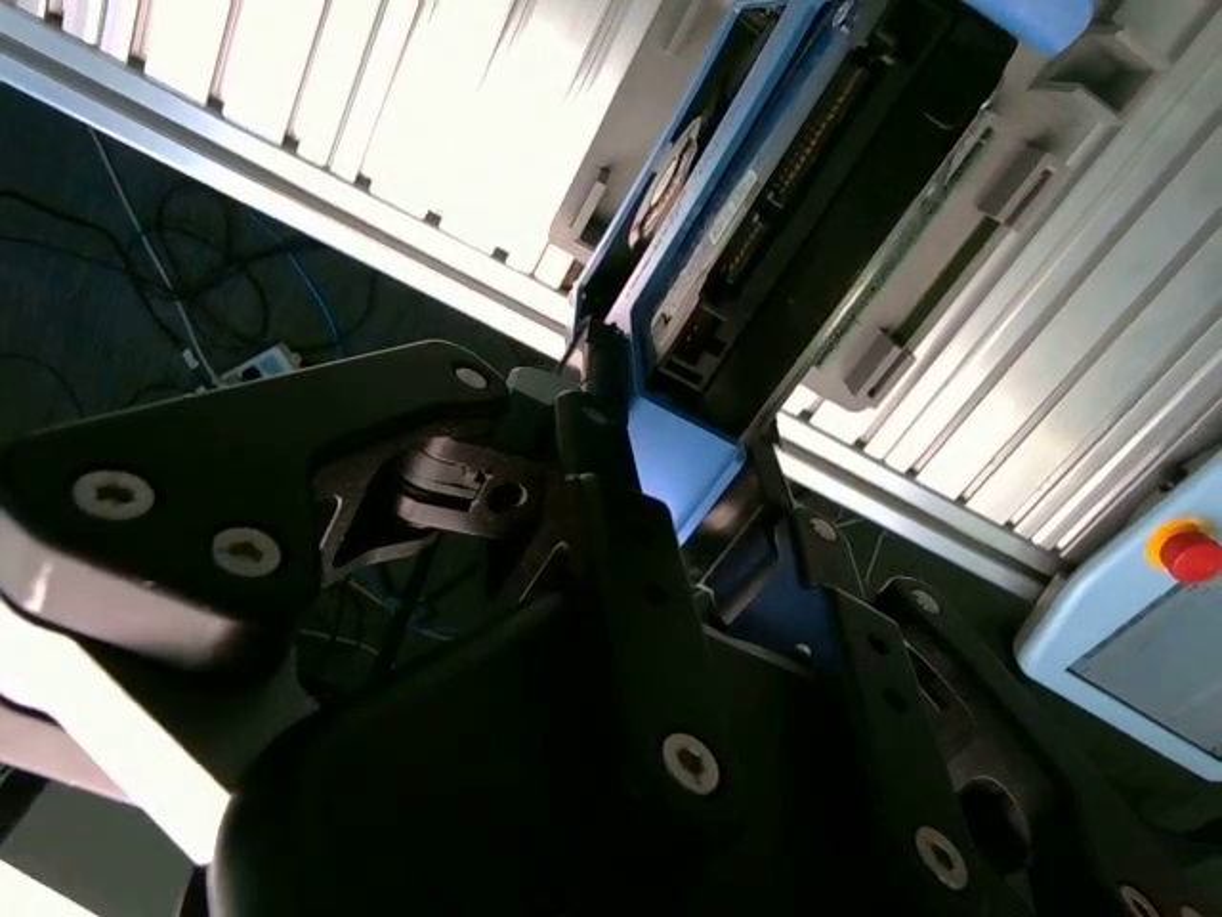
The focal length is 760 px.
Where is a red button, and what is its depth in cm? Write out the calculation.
Position in the image: (1190, 554)
Endpoints: (1190, 532), (1190, 583)
Apparent size = 583 − 532 = 51 px
True size ≈ 2.9 cm
Depth = focal length × true size / apparent size = 760 × 2.9 / 51 = 43.2 cm
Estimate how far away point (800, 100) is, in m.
0.124
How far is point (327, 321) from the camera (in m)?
1.291
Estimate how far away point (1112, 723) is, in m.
0.509
